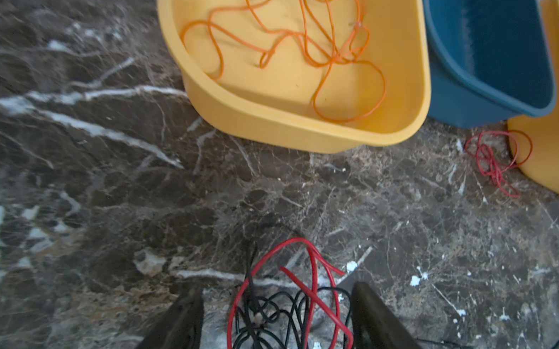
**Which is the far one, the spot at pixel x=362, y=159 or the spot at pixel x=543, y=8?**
spot at pixel x=543, y=8

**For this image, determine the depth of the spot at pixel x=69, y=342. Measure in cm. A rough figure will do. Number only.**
12

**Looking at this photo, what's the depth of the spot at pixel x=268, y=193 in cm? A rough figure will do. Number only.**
17

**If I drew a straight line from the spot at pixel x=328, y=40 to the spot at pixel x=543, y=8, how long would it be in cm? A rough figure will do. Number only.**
28

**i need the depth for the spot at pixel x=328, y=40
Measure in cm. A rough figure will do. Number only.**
21

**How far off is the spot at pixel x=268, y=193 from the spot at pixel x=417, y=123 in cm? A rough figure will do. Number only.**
10

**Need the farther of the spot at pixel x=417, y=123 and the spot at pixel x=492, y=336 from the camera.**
spot at pixel x=492, y=336

